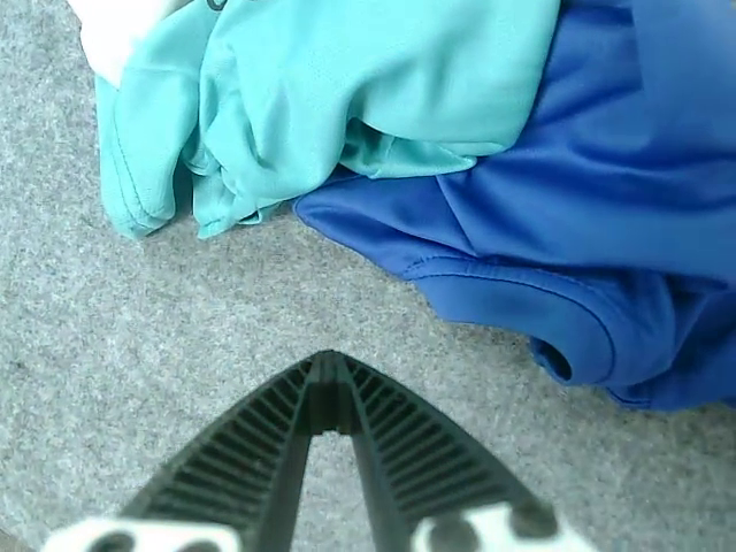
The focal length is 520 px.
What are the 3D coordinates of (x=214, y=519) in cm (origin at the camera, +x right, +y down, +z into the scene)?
(-2.3, 3.7, 7.9)

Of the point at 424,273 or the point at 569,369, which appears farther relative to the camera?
the point at 424,273

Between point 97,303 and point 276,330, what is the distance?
0.094m

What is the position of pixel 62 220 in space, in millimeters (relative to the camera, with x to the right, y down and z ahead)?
(-152, -28, 262)

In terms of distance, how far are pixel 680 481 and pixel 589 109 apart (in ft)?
0.470

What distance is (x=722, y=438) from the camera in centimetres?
19.6

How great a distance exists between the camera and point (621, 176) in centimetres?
18.0

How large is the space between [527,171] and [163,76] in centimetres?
14.5

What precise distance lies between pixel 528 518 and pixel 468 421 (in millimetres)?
144

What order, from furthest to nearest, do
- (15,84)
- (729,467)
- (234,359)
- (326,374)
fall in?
(15,84) → (234,359) → (729,467) → (326,374)

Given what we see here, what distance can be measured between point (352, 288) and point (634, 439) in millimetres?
127

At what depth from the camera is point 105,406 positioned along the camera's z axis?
252 mm

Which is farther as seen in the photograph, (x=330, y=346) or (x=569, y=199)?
(x=330, y=346)

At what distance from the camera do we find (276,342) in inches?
9.28

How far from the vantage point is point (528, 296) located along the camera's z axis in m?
0.179

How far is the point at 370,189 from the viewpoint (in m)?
0.211

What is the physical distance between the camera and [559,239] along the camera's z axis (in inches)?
7.21

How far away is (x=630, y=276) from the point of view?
17.2 cm

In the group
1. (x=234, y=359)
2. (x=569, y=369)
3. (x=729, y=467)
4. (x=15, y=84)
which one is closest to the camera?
(x=569, y=369)

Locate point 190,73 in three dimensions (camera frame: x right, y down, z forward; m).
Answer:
(-0.069, -0.080, 0.204)

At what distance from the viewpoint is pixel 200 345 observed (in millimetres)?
243

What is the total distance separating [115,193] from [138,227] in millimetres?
18

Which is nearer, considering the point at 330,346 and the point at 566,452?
the point at 566,452
